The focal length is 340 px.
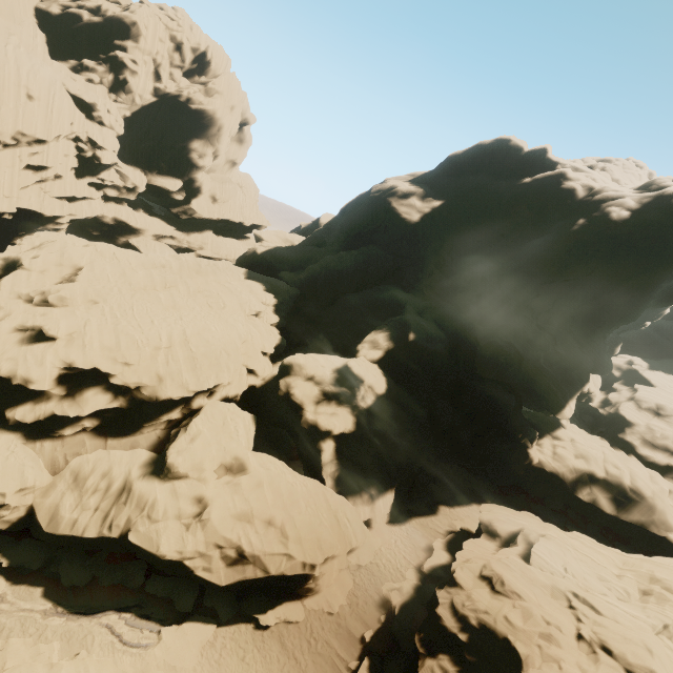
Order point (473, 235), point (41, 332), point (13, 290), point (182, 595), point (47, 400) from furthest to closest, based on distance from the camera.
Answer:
point (473, 235) > point (13, 290) > point (41, 332) > point (47, 400) > point (182, 595)

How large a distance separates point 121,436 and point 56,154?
51.6m

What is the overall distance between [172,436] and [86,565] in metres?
8.38

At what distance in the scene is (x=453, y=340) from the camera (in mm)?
35625

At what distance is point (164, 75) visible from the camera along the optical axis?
204 ft

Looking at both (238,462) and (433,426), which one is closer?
(238,462)

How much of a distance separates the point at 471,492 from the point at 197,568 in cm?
2646

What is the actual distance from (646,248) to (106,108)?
79.5 meters

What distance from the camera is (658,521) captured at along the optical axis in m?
30.9

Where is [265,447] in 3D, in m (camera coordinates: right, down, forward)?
(-7.88, 12.31, 37.34)

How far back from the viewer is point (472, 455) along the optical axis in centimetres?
3186

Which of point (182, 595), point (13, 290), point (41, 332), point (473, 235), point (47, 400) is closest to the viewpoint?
point (182, 595)

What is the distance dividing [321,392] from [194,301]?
17.3 meters

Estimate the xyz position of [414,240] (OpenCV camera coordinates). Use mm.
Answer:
(10025, -12313, 43062)

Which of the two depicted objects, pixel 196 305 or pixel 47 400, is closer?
pixel 47 400

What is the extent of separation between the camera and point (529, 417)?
3866 cm

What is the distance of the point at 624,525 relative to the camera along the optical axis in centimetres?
3197

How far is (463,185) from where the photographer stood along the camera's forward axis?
46312 millimetres

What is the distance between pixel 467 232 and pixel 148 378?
39.3 m

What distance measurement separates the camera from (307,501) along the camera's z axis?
74.6 ft

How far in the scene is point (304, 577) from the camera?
67.3 ft

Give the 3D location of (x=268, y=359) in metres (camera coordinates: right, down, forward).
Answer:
(-7.02, 2.34, 34.81)

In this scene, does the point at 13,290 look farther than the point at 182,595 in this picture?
Yes
